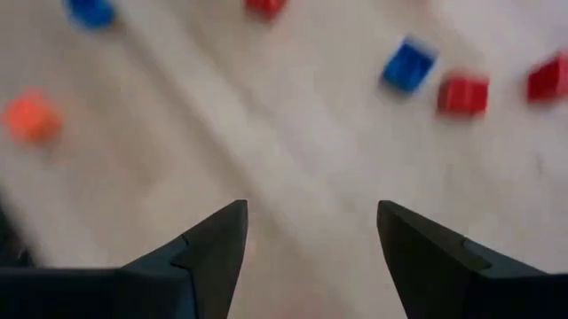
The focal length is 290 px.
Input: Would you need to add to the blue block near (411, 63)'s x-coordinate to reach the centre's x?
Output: no
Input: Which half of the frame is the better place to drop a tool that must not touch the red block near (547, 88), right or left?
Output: left
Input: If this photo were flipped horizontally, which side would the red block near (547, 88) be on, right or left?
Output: left
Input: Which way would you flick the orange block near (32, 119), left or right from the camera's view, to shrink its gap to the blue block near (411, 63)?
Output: right
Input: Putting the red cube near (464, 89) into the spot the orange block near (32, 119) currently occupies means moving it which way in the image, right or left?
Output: left
